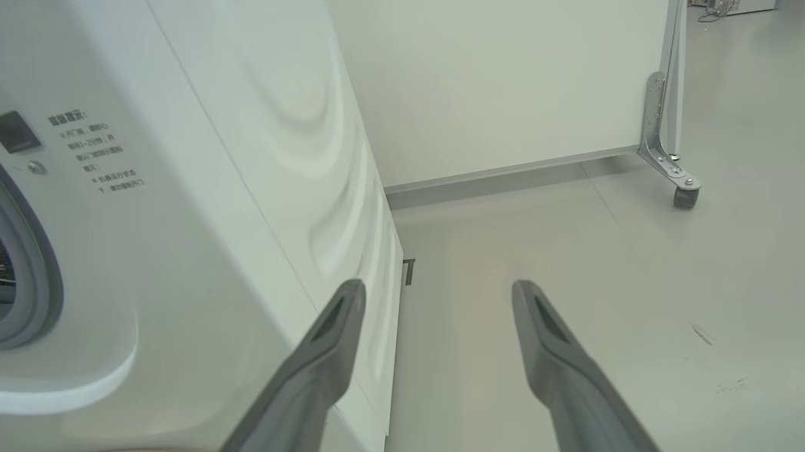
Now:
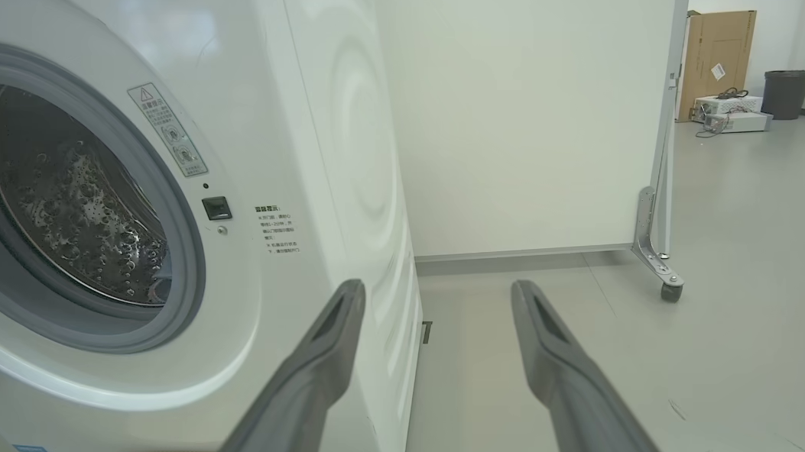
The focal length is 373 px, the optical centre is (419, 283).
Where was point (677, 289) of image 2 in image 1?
[693, 194]
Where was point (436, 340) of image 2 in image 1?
[419, 282]
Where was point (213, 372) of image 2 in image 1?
[115, 362]
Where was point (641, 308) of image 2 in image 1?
[651, 218]
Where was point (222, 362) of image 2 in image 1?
[119, 349]
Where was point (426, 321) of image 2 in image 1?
[408, 260]
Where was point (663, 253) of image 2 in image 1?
[673, 153]
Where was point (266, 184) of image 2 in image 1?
[53, 73]
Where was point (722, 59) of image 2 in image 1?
out of view
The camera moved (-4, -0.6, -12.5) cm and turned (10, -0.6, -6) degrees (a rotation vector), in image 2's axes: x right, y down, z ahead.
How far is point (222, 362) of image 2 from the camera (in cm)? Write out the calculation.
Same point in image 1: (119, 349)
Lens distortion: small
Without the rotation = (119, 349) rotated by (-10, 0.6, 6) degrees = (105, 385)
Disparity in x = 105 − 222 = -117 px
Pixels from centre = 105 − 419 = -314 px
Depth = (focal length × move right − pixels from centre × move ahead) / disparity = (373 × (-4) − (-314) × (-12.5)) / (-117) = (-1492 − 3925) / (-117) = -5417 / (-117) = 46.3 cm
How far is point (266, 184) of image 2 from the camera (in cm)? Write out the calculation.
Same point in image 1: (53, 73)
Lens distortion: too large to triangulate
Depth ≈ 32.6 cm
